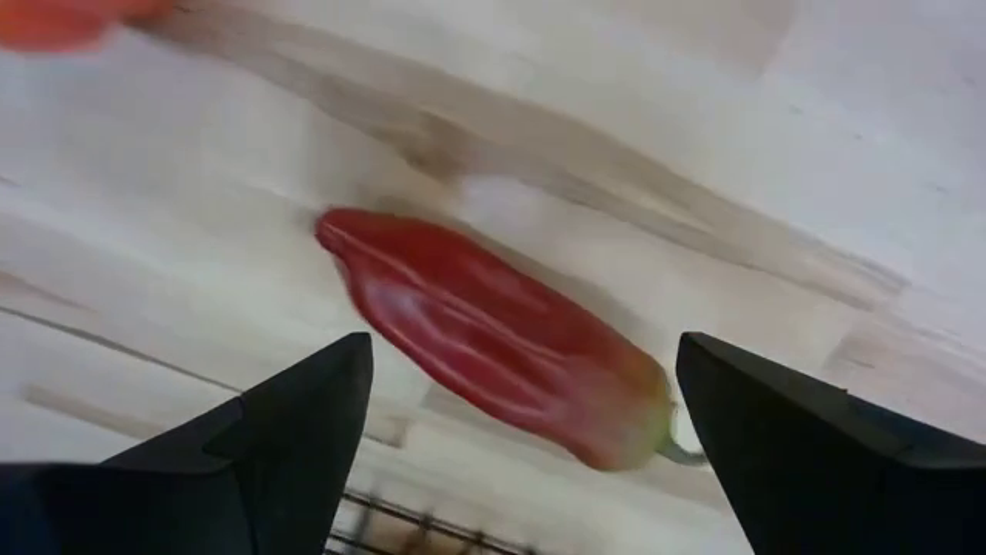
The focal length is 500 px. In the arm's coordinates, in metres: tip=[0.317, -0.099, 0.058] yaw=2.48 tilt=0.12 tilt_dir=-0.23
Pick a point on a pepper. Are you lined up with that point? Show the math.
Pepper: at (504, 341)
Where the gripper would land: (542, 252)
Offset right in the image ≈ -0.010 m
Offset up in the image ≈ -0.017 m
Image right, in the arm's axes = (cos(yaw), sin(yaw)) = (cos(2.48), sin(2.48)) = (-0.789, 0.614)
Image up, in the arm's axes = (-sin(yaw), cos(yaw)) = (-0.614, -0.789)
Move = offset right × image right + offset up × image up = -0.010 × (-0.789, 0.614) + (-0.017) × (-0.614, -0.789) = (0.018, 0.007) m
New position = tip + move = (0.317, -0.099) + (0.018, 0.007) = (0.335, -0.092) m
Distance to move = √(0.018² + 0.007²) = 0.019 m
Lined up (within 0.02 m)? 0.019 < 0.02, so yes
